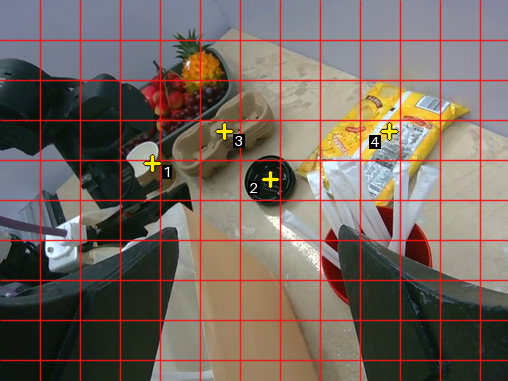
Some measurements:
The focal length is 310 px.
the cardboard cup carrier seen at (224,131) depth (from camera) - 605mm.
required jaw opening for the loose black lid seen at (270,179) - 88mm.
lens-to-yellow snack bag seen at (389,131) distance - 505mm.
